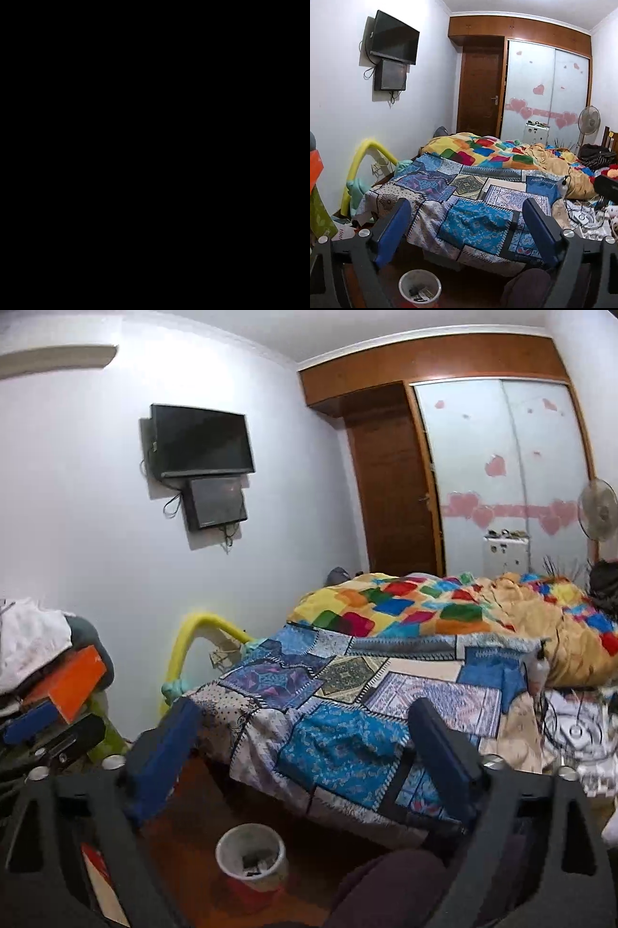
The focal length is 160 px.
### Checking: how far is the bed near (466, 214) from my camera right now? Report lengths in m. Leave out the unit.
0.61

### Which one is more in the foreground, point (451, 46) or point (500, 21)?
point (500, 21)

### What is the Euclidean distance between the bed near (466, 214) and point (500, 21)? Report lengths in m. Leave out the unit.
2.83

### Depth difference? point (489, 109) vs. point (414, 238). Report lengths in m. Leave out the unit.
2.56

